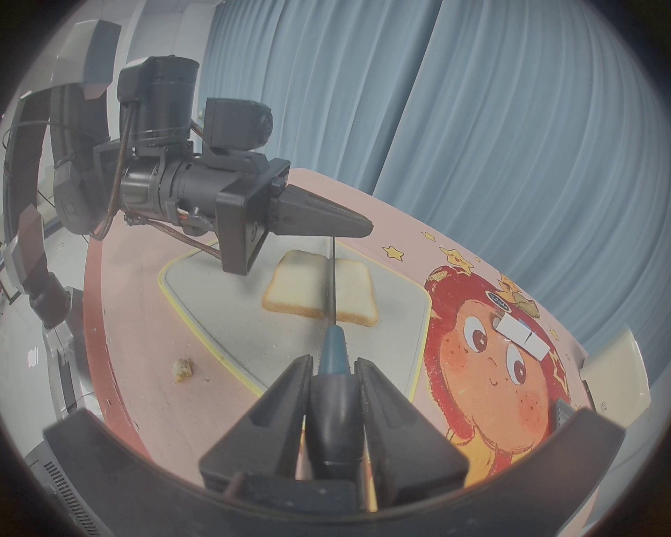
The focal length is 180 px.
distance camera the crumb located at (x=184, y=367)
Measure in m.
It's 0.094 metres away.

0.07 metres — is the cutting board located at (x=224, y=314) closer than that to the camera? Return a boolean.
false

